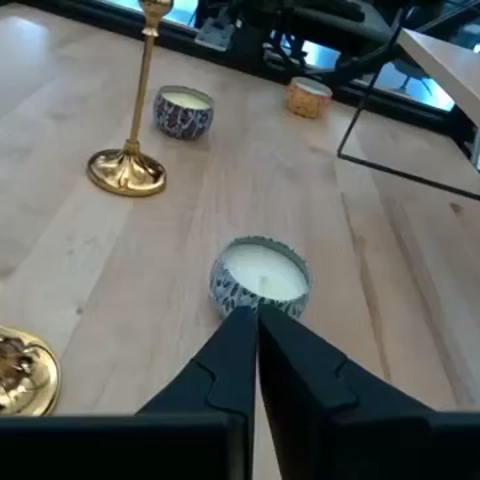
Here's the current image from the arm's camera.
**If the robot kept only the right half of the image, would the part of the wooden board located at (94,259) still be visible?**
no

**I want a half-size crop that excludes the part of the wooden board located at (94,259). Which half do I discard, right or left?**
left

